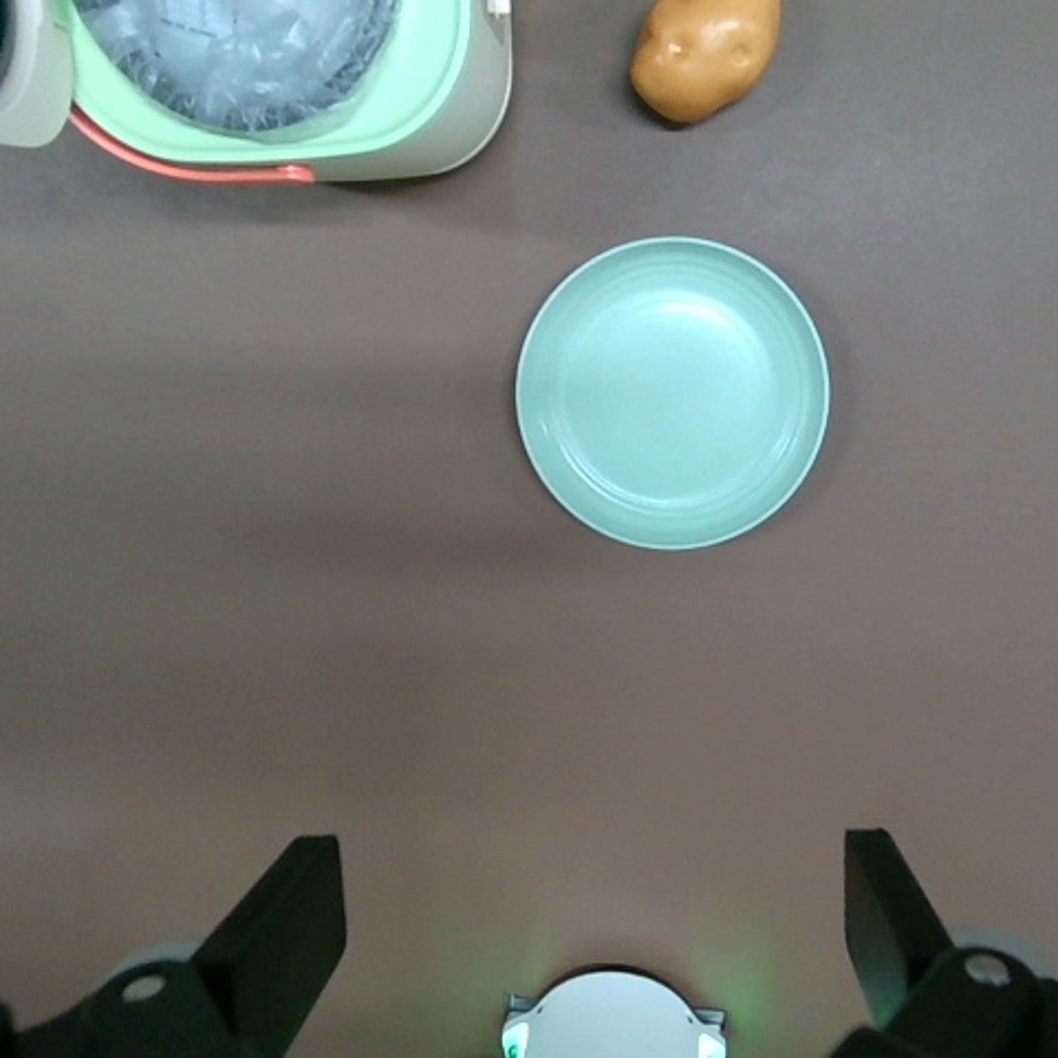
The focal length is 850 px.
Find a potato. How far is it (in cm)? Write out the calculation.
Pixel: (702, 49)
Endpoints: (633, 61), (768, 61)
Size in pixels = 768 − 633 = 135 px
True size ≈ 7.4 cm
Distance from the camera = focal length × true size / size in pixels = 850 × 7.4 / 135 = 46.6 cm
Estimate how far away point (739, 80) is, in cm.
46.5
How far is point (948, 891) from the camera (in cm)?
66.0
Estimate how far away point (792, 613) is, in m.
0.60
